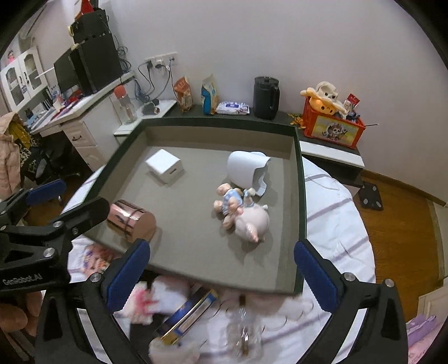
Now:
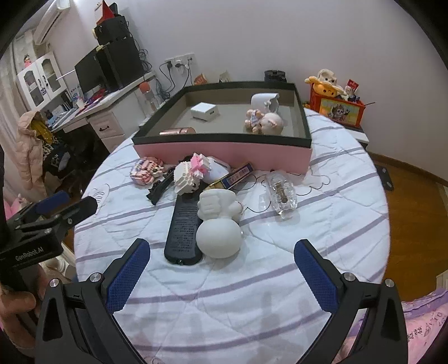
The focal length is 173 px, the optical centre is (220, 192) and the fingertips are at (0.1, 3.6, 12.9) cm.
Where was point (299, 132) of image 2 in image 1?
[291, 222]
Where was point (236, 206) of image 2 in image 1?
[189, 362]
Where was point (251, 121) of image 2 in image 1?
[223, 207]
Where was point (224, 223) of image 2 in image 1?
out of view
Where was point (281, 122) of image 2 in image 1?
[266, 225]
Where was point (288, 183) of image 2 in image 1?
[255, 326]
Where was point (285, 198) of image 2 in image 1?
[247, 353]
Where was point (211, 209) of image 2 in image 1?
out of view
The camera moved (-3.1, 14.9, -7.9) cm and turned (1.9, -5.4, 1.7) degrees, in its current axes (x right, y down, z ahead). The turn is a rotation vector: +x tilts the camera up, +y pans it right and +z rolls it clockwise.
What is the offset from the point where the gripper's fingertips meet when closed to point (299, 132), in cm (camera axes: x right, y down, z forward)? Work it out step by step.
Match in image 1: (291, 222)
Lens distortion: too large to triangulate
Depth by eye ≈ 27.1 cm
Right of the camera ≈ 13.9 cm
Down from the camera ≈ -10.6 cm
From the fingertips = (right, down, depth) − fingertips = (13.9, -10.6, 27.1) − (0.1, 3.6, 12.9) = (13.8, -14.2, 14.2) cm
If I closed now, would that point be between the fingertips? no
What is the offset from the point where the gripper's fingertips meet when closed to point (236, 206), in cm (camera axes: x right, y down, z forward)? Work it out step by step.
Match in image 1: (189, 362)
Lens distortion: too large to triangulate
Depth by eye ≈ 17.8 cm
Right of the camera = (x − centre x) × depth ÷ focal length = (236 − 220) × 17.8 ÷ 173 = 1.6 cm
Down from the camera = (y − centre y) × depth ÷ focal length = (206 − 192) × 17.8 ÷ 173 = 1.4 cm
From the fingertips = (right, down, depth) − fingertips = (1.6, 1.4, 17.8) − (0.1, 3.6, 12.9) = (1.5, -2.2, 4.9) cm
If I closed now, would that point be between the fingertips? no
